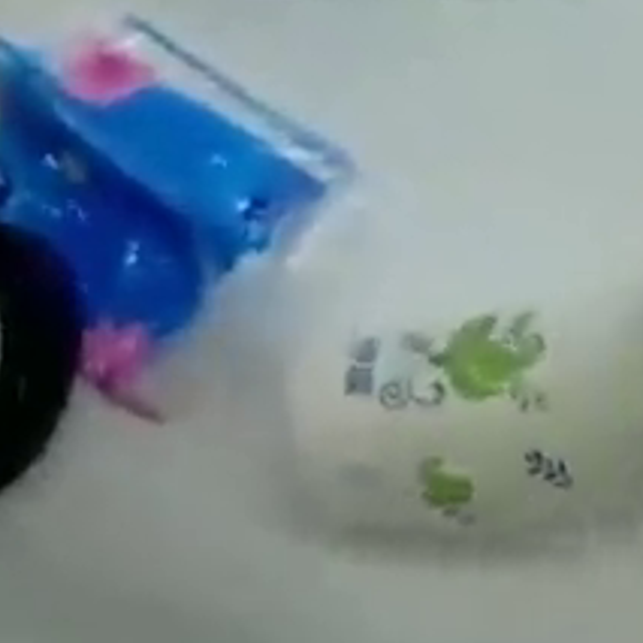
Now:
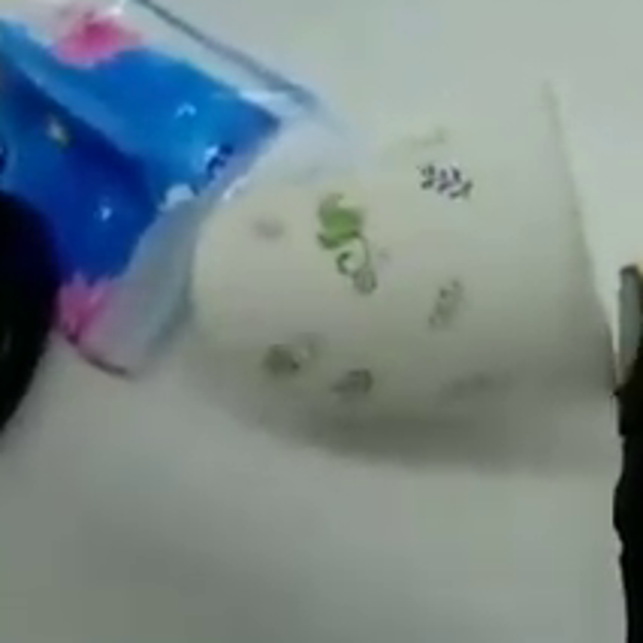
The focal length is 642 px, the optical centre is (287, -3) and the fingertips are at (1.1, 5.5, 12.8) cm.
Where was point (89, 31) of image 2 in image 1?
[103, 64]
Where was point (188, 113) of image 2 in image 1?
[220, 164]
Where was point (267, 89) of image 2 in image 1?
[298, 145]
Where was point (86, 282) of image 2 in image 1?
[113, 328]
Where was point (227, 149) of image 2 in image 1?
[260, 204]
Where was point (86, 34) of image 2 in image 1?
[100, 67]
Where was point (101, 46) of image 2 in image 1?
[119, 83]
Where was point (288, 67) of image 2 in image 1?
[318, 125]
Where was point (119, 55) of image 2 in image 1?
[138, 94]
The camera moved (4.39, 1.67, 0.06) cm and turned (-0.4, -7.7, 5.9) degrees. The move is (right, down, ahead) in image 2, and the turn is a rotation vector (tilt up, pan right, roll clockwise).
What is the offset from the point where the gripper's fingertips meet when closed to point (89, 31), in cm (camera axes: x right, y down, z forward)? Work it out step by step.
Match in image 1: (103, 64)
Lens distortion: small
With the camera's turn undone = (103, 64) rotated by (0.4, 7.7, -5.9) degrees = (201, 71)
Parallax in x = 201 − 89 = 112 px
Pixels from centre = 201 − 287 = -86 px
Depth = (focal length × move right − pixels from centre × move ahead) / parallax = (642 × 4.39 − (-86) × 0.06) / 112 = (2818.38 − (-5.16)) / 112 = 2823.54 / 112 = 25.2 cm
Right of the camera ≈ -8.1 cm
Down from the camera ≈ 1.4 cm
From the fingertips = (right, down, depth) − fingertips = (-8.1, 1.4, 25.2) − (1.1, 5.5, 12.8) = (-9.2, -4.1, 12.4) cm
Between the fingers? no
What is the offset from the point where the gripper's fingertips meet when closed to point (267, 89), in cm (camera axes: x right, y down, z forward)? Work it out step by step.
Match in image 1: (298, 145)
Lens distortion: small
With the camera's turn undone = (298, 145) rotated by (0.4, 7.7, -5.9) degrees = (400, 136)
Parallax in x = 400 − 267 = 133 px
Pixels from centre = 400 − 287 = 113 px
Depth = (focal length × move right − pixels from centre × move ahead) / parallax = (642 × 4.39 − 113 × 0.06) / 133 = (2818.38 − 6.78) / 133 = 2811.6 / 133 = 21.1 cm
Right of the camera = (x − centre x) × depth / focal length = (267 − 287) × 21.1 / 642 = -0.7 cm
Down from the camera = (y − centre y) × depth / focal length = (89 − (-3)) × 21.1 / 642 = 3.0 cm
From the fingertips = (right, down, depth) − fingertips = (-0.7, 3.0, 21.1) − (1.1, 5.5, 12.8) = (-1.8, -2.5, 8.3) cm
Between the fingers? no
